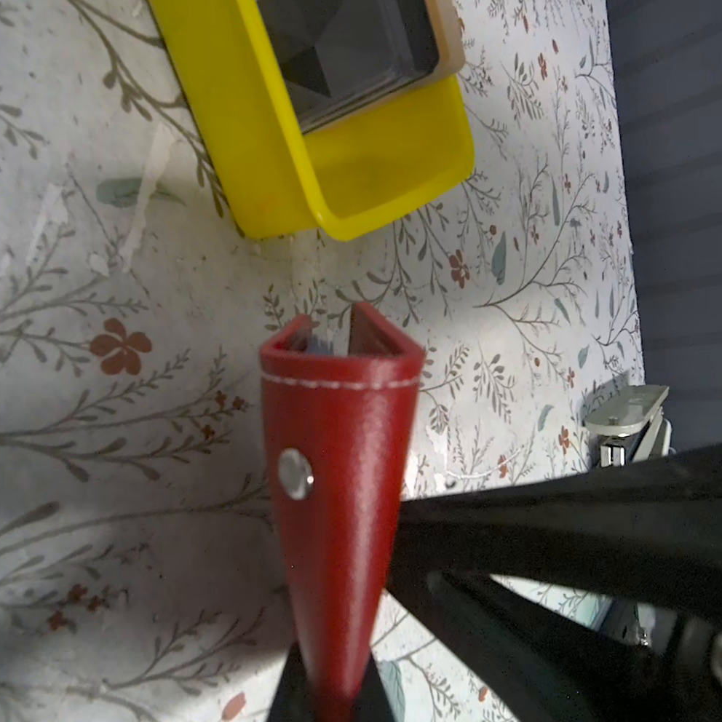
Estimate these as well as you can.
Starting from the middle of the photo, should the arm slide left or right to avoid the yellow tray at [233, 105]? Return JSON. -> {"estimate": "right"}
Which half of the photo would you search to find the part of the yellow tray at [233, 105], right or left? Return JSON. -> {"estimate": "left"}
